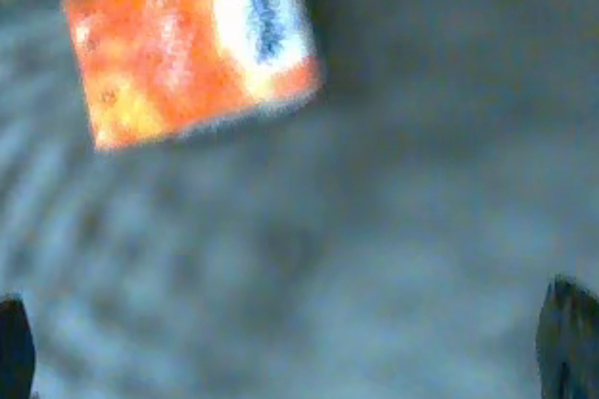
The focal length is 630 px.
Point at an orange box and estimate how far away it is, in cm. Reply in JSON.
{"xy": [189, 29], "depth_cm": 19.7}
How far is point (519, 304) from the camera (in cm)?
21.7
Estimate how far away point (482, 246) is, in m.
0.219
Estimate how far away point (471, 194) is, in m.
0.219
